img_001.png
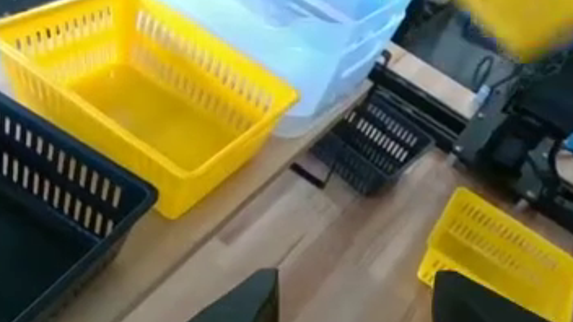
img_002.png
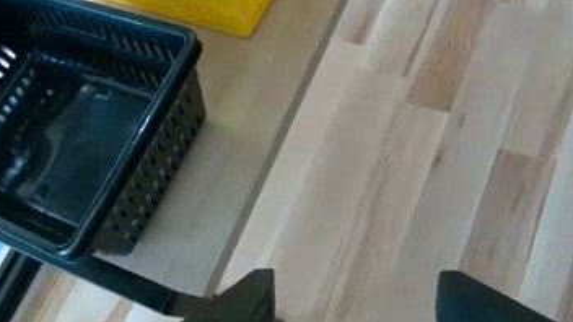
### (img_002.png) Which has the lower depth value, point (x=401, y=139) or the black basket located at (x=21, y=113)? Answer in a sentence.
From the camera's viewpoint, the closer of point (x=401, y=139) and the black basket located at (x=21, y=113) is the black basket located at (x=21, y=113).

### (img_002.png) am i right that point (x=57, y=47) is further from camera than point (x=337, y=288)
No.

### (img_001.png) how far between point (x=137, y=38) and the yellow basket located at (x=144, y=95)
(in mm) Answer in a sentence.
The segment joining point (x=137, y=38) and the yellow basket located at (x=144, y=95) has a length of 44 mm.

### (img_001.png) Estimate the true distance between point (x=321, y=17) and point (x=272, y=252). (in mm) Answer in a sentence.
The direct distance between point (x=321, y=17) and point (x=272, y=252) works out to 229 mm.

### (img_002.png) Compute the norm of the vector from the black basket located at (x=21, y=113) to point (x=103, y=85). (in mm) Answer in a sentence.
The distance of the black basket located at (x=21, y=113) from point (x=103, y=85) is about 53 mm.

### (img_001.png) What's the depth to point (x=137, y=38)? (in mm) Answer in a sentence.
Relative to the camera, point (x=137, y=38) sits at a depth of 405 mm.

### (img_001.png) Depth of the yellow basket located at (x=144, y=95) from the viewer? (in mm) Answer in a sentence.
Looking through the camera, the yellow basket located at (x=144, y=95) is about 396 mm away.

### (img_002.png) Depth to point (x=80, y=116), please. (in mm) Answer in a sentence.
The camera sees point (x=80, y=116) at a depth of 324 mm.

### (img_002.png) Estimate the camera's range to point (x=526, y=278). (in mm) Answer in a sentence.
The estimated depth of point (x=526, y=278) from the camera is 358 mm.

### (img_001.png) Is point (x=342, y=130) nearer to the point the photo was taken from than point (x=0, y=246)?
No.

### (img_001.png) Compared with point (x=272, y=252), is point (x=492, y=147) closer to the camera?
No.

